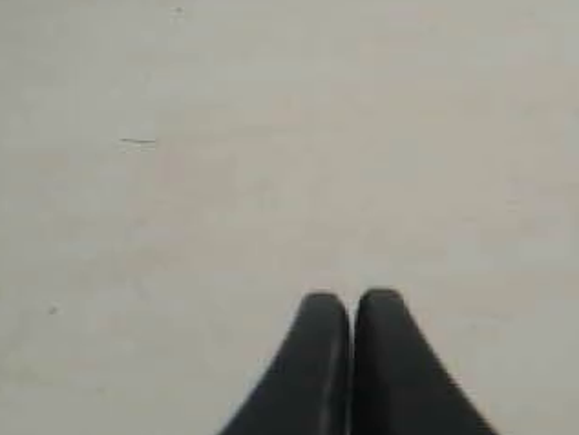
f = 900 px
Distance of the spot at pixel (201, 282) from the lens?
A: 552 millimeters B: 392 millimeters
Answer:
B
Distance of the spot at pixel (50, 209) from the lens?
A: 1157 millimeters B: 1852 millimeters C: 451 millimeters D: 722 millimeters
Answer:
C
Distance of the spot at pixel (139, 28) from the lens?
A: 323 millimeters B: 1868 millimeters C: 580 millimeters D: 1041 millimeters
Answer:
C
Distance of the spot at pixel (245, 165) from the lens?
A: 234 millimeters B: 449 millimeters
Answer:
B
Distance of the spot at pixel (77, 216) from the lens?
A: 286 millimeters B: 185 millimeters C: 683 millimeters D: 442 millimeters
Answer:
D
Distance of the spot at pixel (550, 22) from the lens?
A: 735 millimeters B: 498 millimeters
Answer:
B
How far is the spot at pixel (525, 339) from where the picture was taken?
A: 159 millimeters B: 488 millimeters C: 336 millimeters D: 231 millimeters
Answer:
C
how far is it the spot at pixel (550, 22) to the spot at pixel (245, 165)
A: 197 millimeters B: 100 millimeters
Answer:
A
